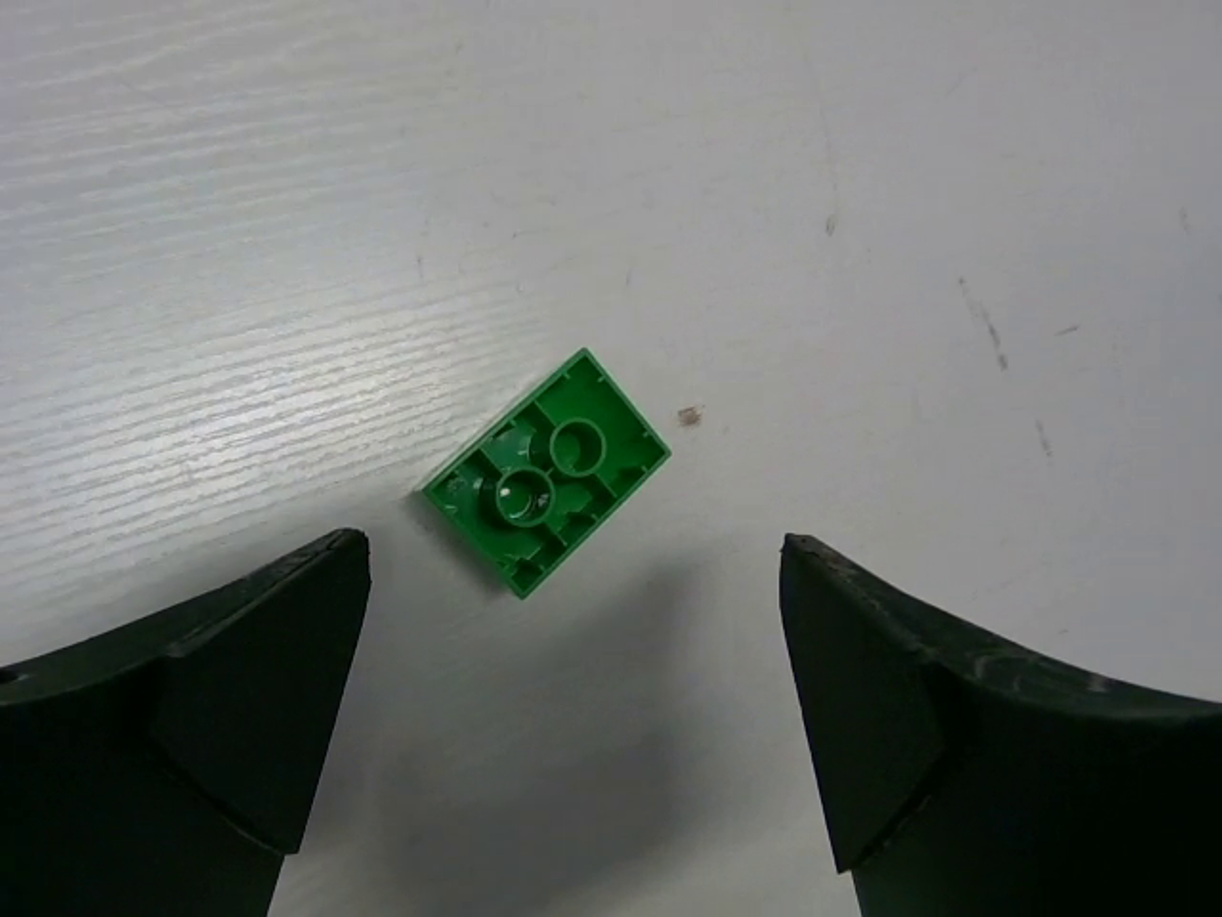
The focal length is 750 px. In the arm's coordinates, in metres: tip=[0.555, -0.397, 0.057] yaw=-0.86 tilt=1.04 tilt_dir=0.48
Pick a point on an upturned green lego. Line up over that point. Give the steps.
Upturned green lego: pixel (548, 474)
Where the gripper would land: (547, 550)
Gap right in the image ≈ -0.001 m
Gap up in the image ≈ 0.016 m
Image right, in the arm's axes = (cos(yaw), sin(yaw)) = (cos(-0.86), sin(-0.86)) = (0.652, -0.758)
Image up, in the arm's axes = (-sin(yaw), cos(yaw)) = (0.758, 0.652)
Move = gap right * image right + gap up * image up = -0.001 * (0.652, -0.758) + 0.016 * (0.758, 0.652) = (0.011, 0.011) m
New position = tip + move = (0.555, -0.397) + (0.011, 0.011) = (0.566, -0.386) m
Length of the move = sqrt(0.011^2 + 0.011^2) = 0.016 m
Lined up before the move (within 0.02 m)? 0.016 < 0.02, so yes
